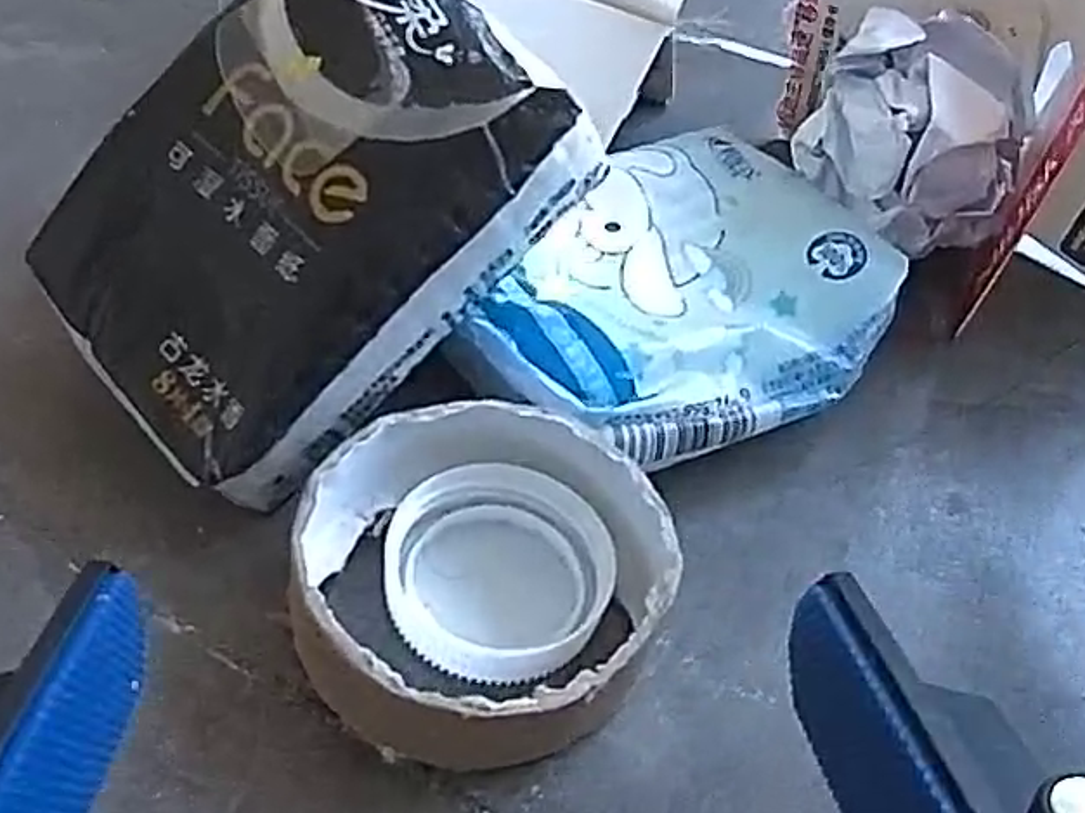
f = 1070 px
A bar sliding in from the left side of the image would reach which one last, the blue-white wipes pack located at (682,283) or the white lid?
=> the blue-white wipes pack
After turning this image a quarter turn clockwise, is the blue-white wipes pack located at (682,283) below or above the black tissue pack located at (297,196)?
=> below
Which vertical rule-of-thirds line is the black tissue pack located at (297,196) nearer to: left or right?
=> left
